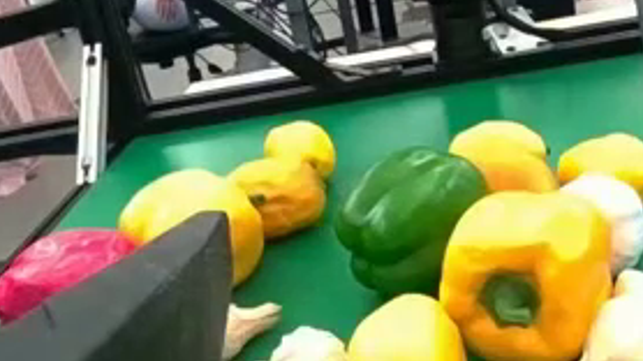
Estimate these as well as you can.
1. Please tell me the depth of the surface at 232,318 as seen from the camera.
That's 39.9 centimetres.
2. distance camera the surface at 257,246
The surface at 257,246 sits about 45.7 centimetres away.
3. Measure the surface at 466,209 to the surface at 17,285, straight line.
Around 22.9 centimetres.
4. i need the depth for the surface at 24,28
Around 82.5 centimetres.
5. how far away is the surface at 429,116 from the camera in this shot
Its depth is about 67.1 centimetres.
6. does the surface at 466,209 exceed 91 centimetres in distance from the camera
no
